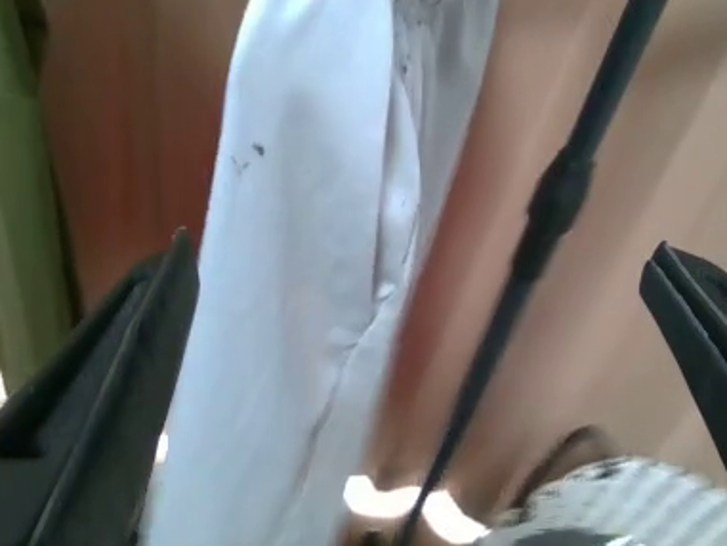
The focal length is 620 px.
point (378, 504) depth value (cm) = 103.8
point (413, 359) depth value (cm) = 89.4
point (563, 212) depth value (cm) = 55.0
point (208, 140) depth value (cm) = 68.6
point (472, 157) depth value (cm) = 68.1
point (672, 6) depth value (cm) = 56.7
